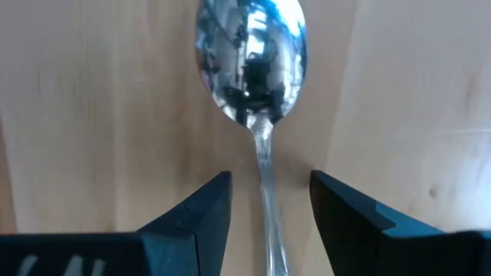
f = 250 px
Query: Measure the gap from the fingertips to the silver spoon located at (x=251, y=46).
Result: My estimate: 5.6 centimetres.
